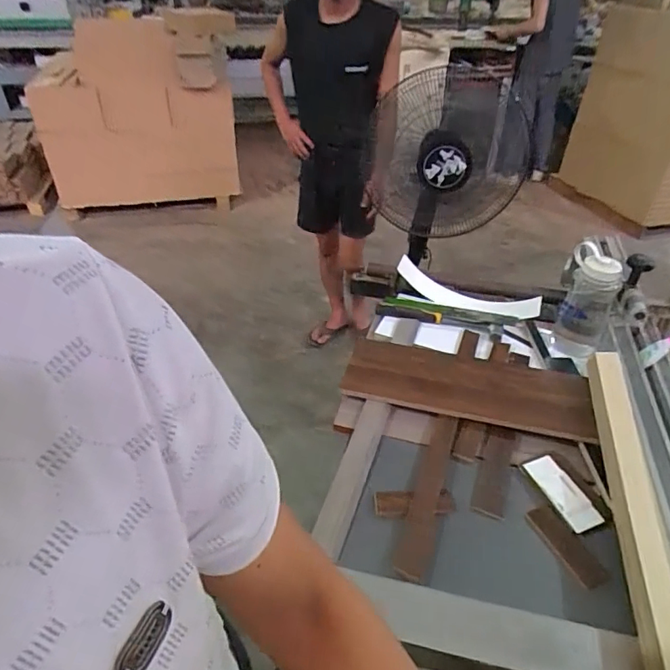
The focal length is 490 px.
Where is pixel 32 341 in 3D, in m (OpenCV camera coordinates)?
(-0.118, 0.002, 0.194)

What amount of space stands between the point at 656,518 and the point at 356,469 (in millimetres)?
429

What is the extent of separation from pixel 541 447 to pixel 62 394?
0.759m

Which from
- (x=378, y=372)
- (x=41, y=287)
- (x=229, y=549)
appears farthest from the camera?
(x=378, y=372)

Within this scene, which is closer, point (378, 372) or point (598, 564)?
point (598, 564)

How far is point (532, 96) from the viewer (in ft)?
7.718

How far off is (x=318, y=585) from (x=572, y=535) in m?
0.498

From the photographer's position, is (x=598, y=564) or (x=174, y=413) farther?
(x=598, y=564)

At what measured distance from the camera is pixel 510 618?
1.883ft

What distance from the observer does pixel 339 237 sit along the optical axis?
6.921 feet

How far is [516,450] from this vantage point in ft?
2.609

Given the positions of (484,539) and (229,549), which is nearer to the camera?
(229,549)

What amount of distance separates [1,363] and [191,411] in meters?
0.082

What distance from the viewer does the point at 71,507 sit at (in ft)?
0.648

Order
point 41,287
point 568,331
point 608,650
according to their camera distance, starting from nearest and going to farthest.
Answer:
1. point 41,287
2. point 608,650
3. point 568,331

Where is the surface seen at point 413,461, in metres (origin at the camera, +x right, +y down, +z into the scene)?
(0.128, 0.206, 0.795)

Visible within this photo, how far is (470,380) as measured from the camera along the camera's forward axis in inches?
35.45

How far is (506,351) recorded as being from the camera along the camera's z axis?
3.170 ft

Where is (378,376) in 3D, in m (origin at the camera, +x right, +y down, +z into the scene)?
(0.082, 0.077, 0.907)

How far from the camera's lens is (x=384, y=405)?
875 millimetres

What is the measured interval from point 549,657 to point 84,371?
58.8 cm

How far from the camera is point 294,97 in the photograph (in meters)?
2.522

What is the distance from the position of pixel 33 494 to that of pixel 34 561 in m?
0.024
